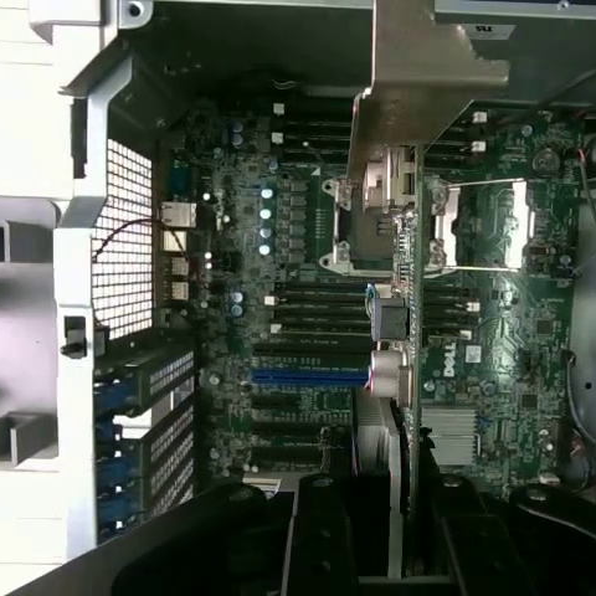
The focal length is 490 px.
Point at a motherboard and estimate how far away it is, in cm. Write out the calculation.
Position in the image: (282, 263)
Edges: (164, 289), (570, 307)
Size in pixels = √((570 - 164)² + (307 - 289)²) = 406 px
True size ≈ 30.6 cm
Distance from the camera = focal length × true size / size in pixels = 490 × 30.6 / 406 = 36.9 cm
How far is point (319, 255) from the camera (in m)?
0.370
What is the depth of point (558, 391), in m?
0.381
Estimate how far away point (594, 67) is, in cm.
28.3
